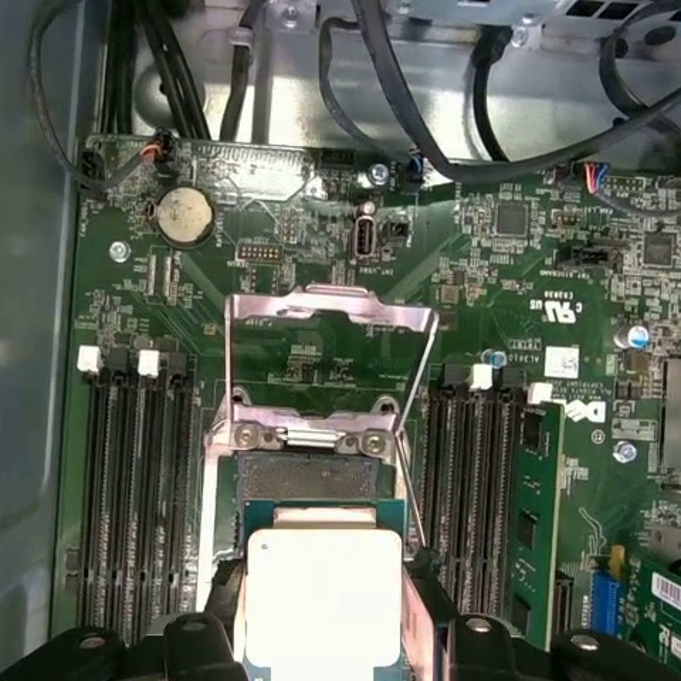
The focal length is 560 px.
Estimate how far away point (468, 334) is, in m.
0.213
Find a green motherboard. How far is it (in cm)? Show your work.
Pixel: (541, 280)
Edge pixels: (67, 385), (664, 418)
Size in pixels = √((664 - 67)² + (418 - 385)²) = 598 px
True size ≈ 22.7 cm
Depth = focal length · true size / size in pixels = 560 · 22.7 / 598 = 21.3 cm
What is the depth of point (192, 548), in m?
0.206
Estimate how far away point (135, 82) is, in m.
0.226
